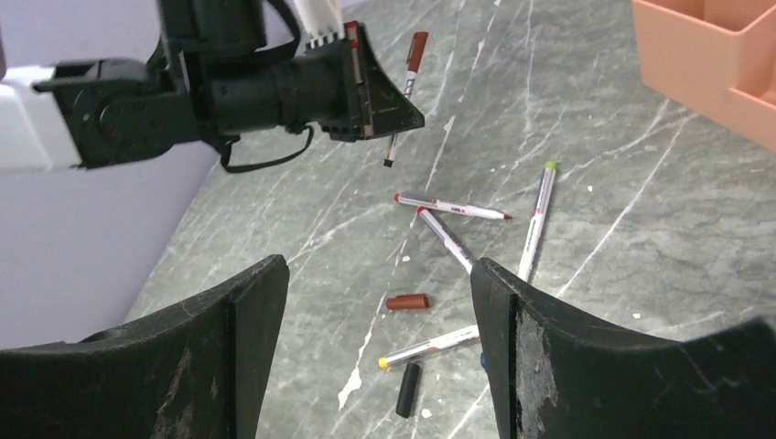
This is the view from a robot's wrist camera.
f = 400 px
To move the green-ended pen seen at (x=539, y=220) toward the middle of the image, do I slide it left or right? Left
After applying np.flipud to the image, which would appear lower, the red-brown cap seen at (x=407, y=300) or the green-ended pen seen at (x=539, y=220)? The green-ended pen
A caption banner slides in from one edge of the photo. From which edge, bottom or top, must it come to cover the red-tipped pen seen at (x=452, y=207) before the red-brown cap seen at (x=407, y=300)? Top
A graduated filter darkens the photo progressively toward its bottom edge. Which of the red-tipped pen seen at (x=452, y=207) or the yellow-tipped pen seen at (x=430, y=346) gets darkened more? The yellow-tipped pen
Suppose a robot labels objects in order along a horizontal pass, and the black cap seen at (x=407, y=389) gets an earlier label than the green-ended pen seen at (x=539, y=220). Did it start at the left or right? Left
